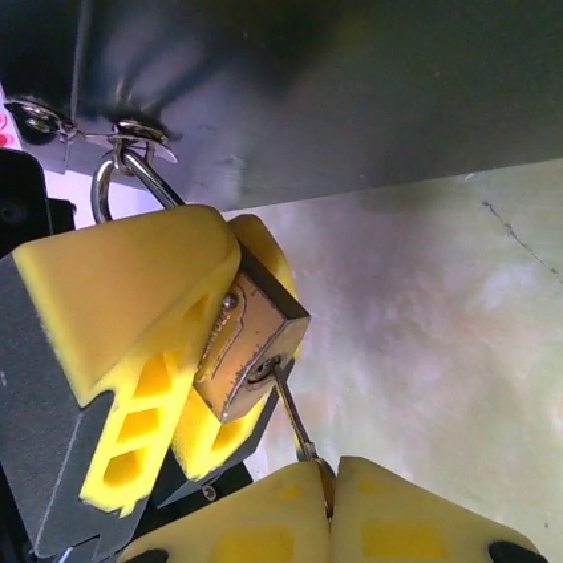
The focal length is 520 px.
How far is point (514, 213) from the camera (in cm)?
14.4
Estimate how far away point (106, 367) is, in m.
0.085
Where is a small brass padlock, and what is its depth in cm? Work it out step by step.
Position in the image: (246, 344)
Opposite edges: (216, 326), (293, 351)
Size in the image = √((293 - 216)² + (351 - 326)²) = 81 px
Actual size ≈ 1.6 cm
Distance = focal length × actual size / size in the image = 520 × 1.6 / 81 = 10.3 cm
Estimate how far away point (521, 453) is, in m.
0.146
